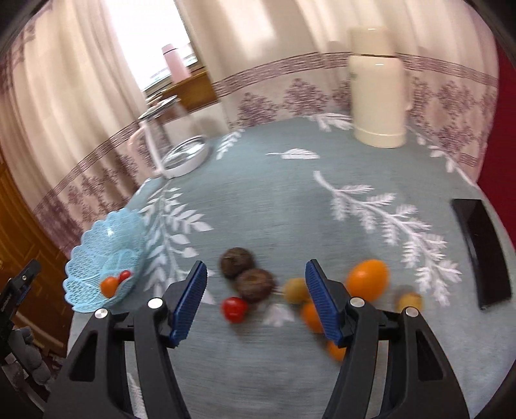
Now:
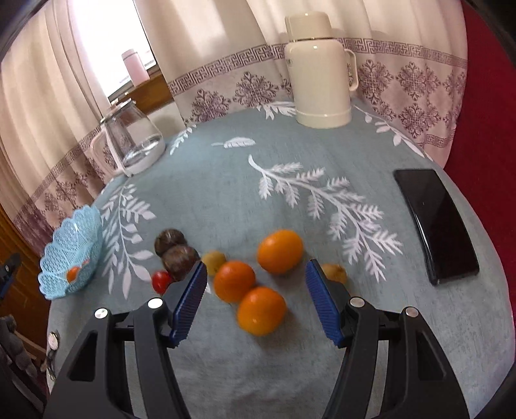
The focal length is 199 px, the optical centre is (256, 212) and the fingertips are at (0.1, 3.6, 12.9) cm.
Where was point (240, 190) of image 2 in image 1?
[312, 209]
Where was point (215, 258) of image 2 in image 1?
[300, 286]
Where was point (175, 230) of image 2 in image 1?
[242, 250]
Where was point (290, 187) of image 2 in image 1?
[363, 210]
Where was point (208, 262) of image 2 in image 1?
[293, 290]
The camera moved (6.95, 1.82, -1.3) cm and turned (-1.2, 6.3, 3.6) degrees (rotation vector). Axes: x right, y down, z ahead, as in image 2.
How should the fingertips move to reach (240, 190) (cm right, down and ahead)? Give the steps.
Same point in image 1: (312, 209)
Lens distortion: small
With the camera's turn undone = (312, 209) rotated by (1.2, -6.3, -3.6) degrees = (289, 202)
Parallax in x = 289 - 240 = 49 px
Pixels from centre = 289 - 256 = 33 px
Depth = (focal length · move right - pixels from centre · move ahead) / parallax = (199 · 6.95 - 33 · (-1.3)) / 49 = (1383.05 - (-42.9)) / 49 = 1425.95 / 49 = 29.1 cm
Right of the camera = (x - centre x) · depth / focal length = (240 - 256) · 29.1 / 199 = -2.3 cm
Down from the camera = (y - centre y) · depth / focal length = (190 - 212) · 29.1 / 199 = -3.2 cm
From the fingertips = (right, down, depth) - fingertips = (-2.3, -3.2, 29.1) - (0.1, 3.6, 12.9) = (-2.4, -6.8, 16.2) cm
Between the fingers? no
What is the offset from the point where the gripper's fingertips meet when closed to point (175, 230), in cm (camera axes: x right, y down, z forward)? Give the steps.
Same point in image 1: (242, 250)
Lens distortion: too large to triangulate
Depth ≈ 24.3 cm
Right of the camera ≈ -10.5 cm
Down from the camera ≈ 2.4 cm
From the fingertips = (right, down, depth) - fingertips = (-10.5, 2.4, 24.3) - (0.1, 3.6, 12.9) = (-10.6, -1.2, 11.4) cm
Between the fingers? no
